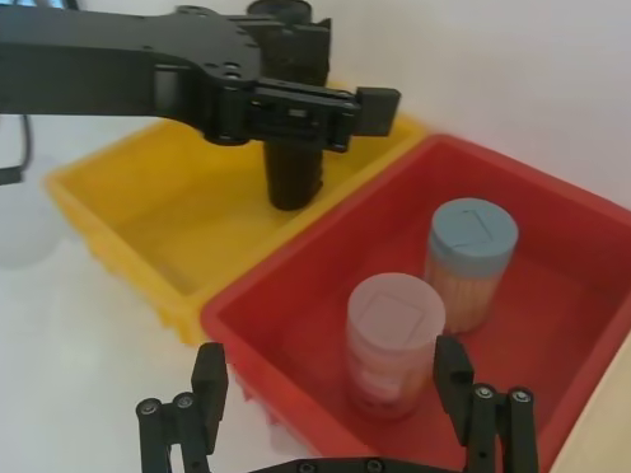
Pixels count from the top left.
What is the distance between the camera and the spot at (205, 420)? ~14.3 centimetres.
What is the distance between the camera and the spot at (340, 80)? ~45.6 centimetres.
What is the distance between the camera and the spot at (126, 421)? ~30.5 centimetres.
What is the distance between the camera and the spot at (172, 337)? ~34.6 centimetres.
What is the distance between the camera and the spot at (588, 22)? ~29.8 centimetres.
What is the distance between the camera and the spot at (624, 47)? ~29.3 centimetres.
